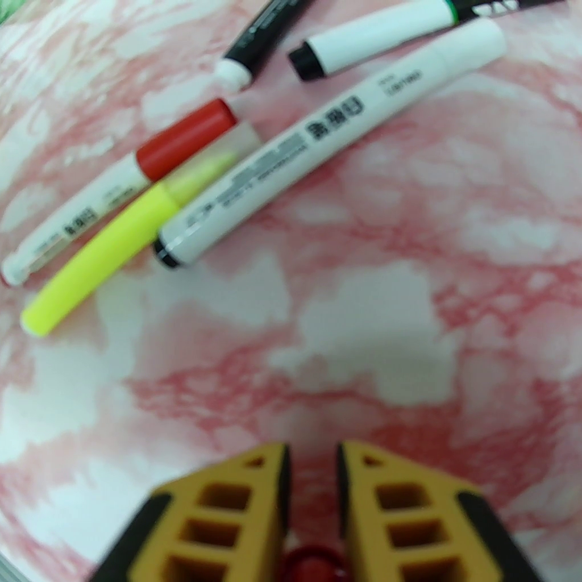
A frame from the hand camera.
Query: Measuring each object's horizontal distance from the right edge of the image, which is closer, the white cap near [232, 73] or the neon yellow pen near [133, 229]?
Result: The white cap
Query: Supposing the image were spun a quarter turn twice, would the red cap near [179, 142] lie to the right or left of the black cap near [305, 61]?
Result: Right
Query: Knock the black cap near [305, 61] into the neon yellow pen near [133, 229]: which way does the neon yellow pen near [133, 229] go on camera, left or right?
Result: Left
